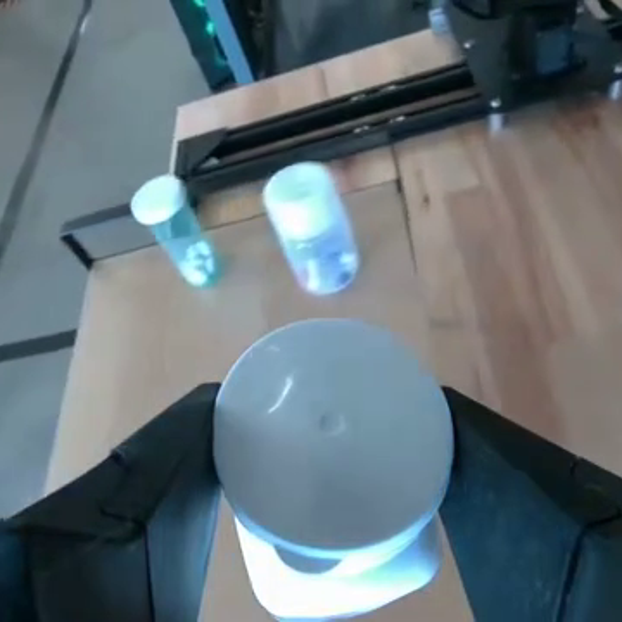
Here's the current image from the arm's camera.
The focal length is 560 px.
If someone viewed this photo upside down, would the white cap @ <330, 429> look lower than the white bottle @ <311, 225> to them?
A: yes
B: no
B
A gripper starting at the camera moves straight at a fixed speed. Which of the white bottle @ <311, 225> or the white cap @ <330, 429> takes less time to reach?
A: the white cap
B: the white bottle
A
Would the white bottle @ <311, 225> have a bigger row number than the white cap @ <330, 429> in an image array where row 0 is the top?
A: no
B: yes
A
